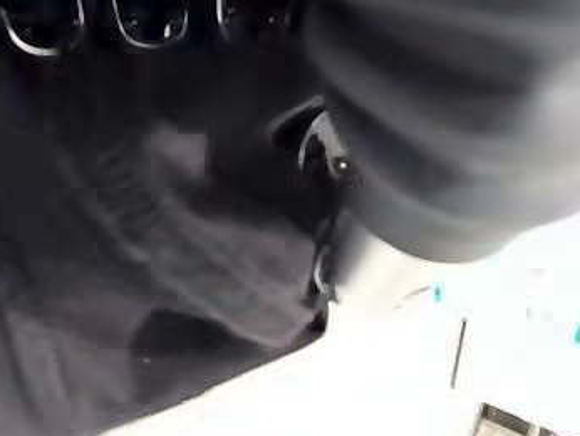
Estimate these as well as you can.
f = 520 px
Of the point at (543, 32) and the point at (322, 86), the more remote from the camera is the point at (322, 86).
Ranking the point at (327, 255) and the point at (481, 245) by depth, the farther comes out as the point at (327, 255).
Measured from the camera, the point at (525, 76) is 5 cm away.
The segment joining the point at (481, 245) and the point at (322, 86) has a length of 3 cm.
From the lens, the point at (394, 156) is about 7 cm away.
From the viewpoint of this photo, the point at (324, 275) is 13 cm away.
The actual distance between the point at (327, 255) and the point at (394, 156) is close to 6 cm.
